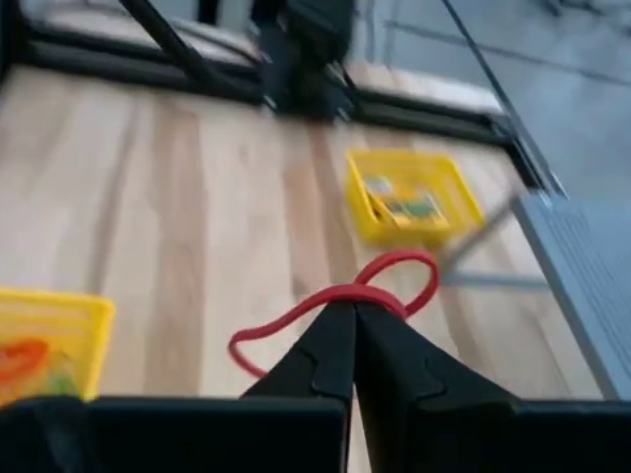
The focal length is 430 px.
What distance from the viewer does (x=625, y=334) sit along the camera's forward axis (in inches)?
12.65

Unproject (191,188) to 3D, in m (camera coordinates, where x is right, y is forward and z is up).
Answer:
(-0.139, 0.478, 0.054)

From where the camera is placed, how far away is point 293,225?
0.490 m

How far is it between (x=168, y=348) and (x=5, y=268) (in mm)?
158

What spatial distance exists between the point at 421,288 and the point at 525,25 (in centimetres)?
403.6

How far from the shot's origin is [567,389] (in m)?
0.468

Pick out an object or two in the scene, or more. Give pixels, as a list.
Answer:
- red band (343, 292)

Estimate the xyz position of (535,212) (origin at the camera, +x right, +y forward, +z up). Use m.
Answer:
(0.195, 0.379, 0.021)

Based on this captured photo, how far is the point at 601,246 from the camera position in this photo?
0.378 meters

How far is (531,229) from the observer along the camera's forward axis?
0.367 meters

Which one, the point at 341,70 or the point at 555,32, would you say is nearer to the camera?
the point at 341,70

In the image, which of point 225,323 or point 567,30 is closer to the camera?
point 225,323

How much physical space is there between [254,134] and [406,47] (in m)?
2.559

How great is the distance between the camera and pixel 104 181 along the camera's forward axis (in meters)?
0.448

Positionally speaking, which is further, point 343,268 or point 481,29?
point 481,29

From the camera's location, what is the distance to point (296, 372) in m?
0.064

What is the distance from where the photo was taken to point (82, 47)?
1.775ft
